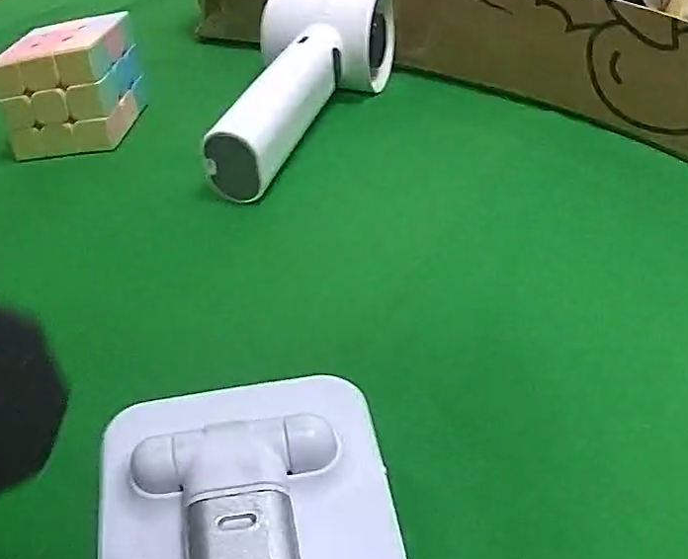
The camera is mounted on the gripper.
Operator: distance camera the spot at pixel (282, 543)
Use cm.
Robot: 9.7 centimeters
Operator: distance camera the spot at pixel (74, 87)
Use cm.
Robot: 26.8 centimeters
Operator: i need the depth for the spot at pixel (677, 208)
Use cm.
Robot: 25.7 centimeters
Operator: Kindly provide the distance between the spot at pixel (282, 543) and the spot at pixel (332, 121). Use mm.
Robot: 239 millimeters
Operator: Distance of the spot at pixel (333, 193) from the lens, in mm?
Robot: 250 millimeters
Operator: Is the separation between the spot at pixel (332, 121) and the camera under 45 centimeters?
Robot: Yes
